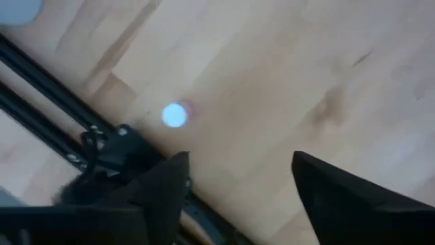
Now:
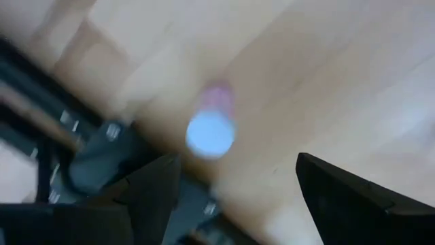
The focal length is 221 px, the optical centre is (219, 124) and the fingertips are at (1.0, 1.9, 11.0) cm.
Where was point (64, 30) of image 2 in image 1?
[99, 79]
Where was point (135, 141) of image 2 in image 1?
[136, 137]
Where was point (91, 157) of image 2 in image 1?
[108, 150]
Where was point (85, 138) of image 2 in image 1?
[105, 138]
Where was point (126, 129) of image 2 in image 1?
[130, 130]
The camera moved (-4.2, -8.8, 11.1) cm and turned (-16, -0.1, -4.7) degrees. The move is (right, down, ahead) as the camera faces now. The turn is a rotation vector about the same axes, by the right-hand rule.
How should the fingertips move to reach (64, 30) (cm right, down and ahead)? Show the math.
In image 1: (99, 79)
Lens distortion: small
With the camera's turn undone = (99, 79) rotated by (16, 0.1, 4.7) degrees = (93, -2)
Disparity in y = -2 - 30 = -32 px
Pixels from centre = -2 - 124 = -126 px
Depth = (focal length * move down - pixels from centre * move ahead) / disparity = (221 * (-8.8) - (-126) * 11.1) / (-32) = (-1944.8 - (-1398.6)) / (-32) = -546.2 / (-32) = 17.1 cm
Right of the camera: about -12.1 cm
Down from the camera: about -7.4 cm
Offset = (right, down, depth) - fingertips = (-12.1, -7.4, 17.1) - (1.0, 1.9, 11.0) = (-13.1, -9.3, 6.1) cm
Is that point where the fingertips would close? no
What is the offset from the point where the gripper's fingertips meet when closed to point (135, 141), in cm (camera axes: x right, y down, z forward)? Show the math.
In image 1: (136, 137)
Lens distortion: small
With the camera's turn undone = (136, 137) rotated by (16, 0.1, 4.7) degrees = (136, 67)
Disparity in y = 67 - 141 = -74 px
Pixels from centre = 67 - 124 = -57 px
Depth = (focal length * move down - pixels from centre * move ahead) / disparity = (221 * (-8.8) - (-57) * 11.1) / (-74) = (-1944.8 - (-632.7)) / (-74) = -1312.1 / (-74) = 17.7 cm
Right of the camera = (x - centre x) * depth / focal length = (135 - 219) * 17.7 / 221 = -6.7 cm
Down from the camera = (y - centre y) * depth / focal length = (141 - 124) * 17.7 / 221 = 1.4 cm
Offset = (right, down, depth) - fingertips = (-6.7, 1.4, 17.7) - (1.0, 1.9, 11.0) = (-7.7, -0.5, 6.7) cm
Is that point where the fingertips would close? no
